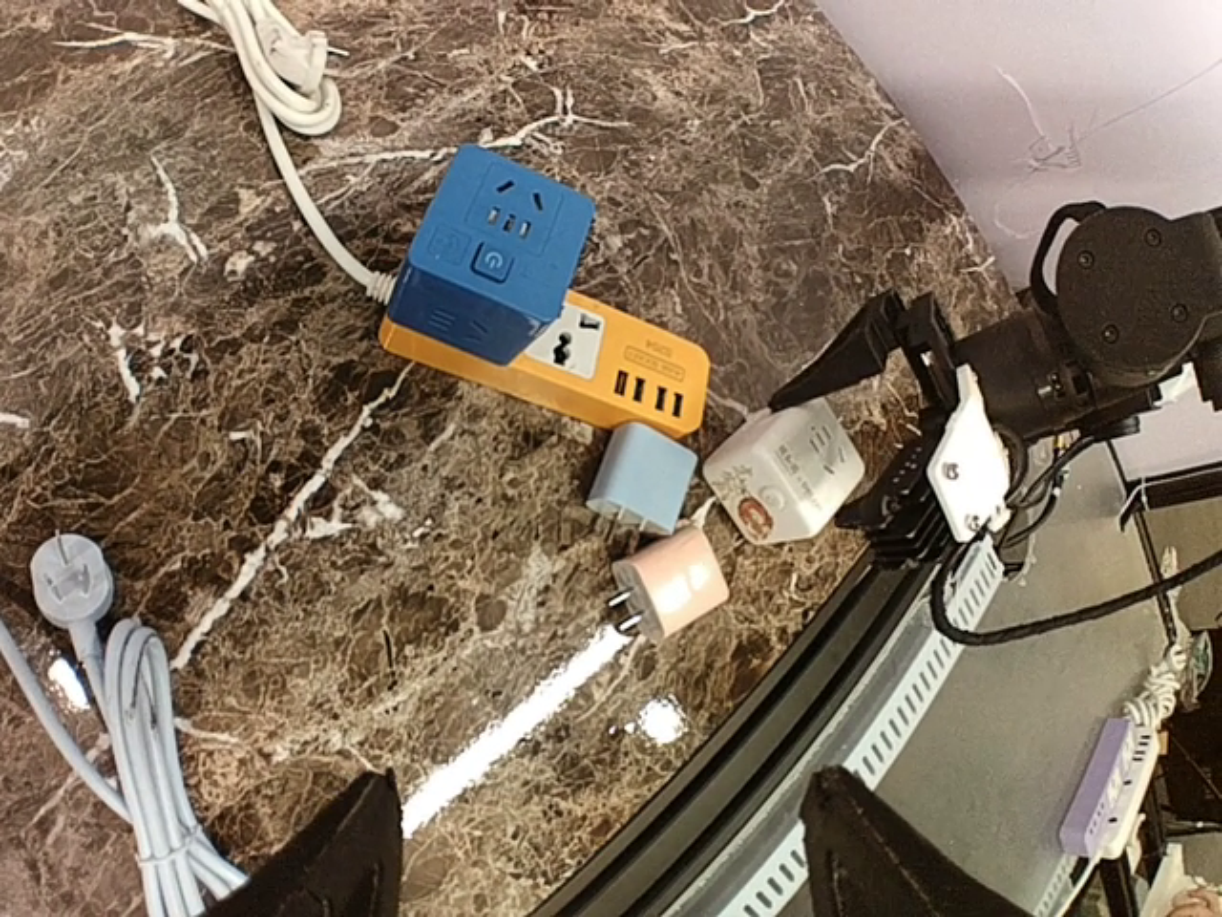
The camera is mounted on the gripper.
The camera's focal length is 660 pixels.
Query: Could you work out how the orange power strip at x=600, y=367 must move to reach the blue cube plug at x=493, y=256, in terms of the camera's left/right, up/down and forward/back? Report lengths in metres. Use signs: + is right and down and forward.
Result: (-0.038, -0.028, -0.081)
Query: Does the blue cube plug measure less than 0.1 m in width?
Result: Yes.
